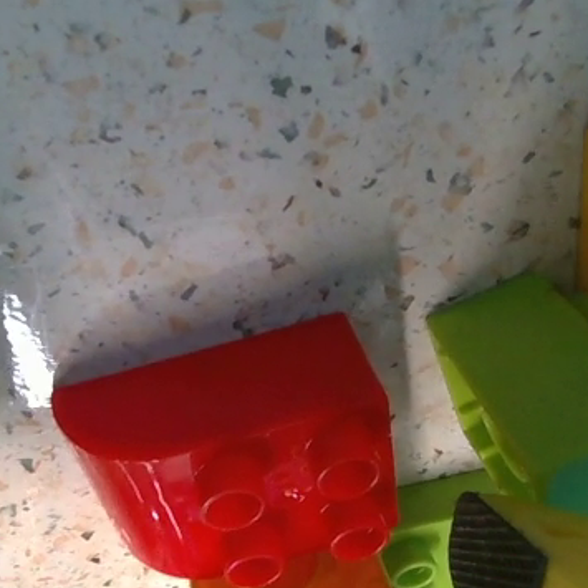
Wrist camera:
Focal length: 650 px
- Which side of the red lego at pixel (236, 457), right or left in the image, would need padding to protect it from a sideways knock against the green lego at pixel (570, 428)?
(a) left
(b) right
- (b) right
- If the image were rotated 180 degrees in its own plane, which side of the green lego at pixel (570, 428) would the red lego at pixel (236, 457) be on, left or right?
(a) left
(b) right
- (b) right
